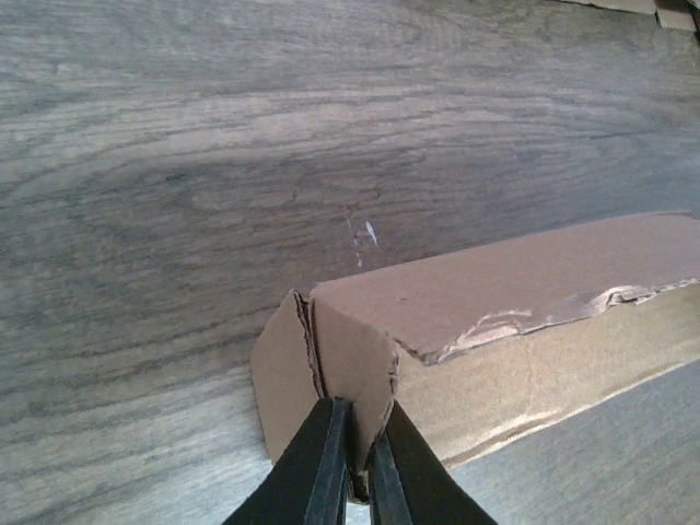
The distance between the lens and the spot at (446, 142) is 25 centimetres.
From the look of it, the spot at (33, 369) is 15 centimetres from the camera.
distance from the spot at (396, 216) to the spot at (446, 142) is roughly 6 centimetres
